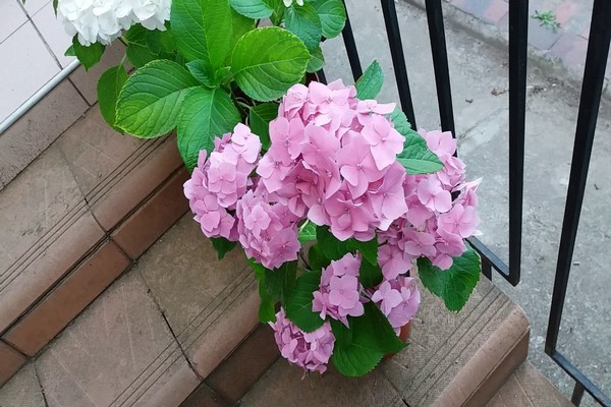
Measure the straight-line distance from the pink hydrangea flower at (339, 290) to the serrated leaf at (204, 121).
0.32 m

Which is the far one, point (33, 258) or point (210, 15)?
point (33, 258)

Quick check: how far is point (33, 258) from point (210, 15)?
0.77 m

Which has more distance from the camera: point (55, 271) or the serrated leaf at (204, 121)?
point (55, 271)

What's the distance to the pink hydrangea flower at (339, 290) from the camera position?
1.47 m

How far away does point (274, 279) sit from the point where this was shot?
1.51 m

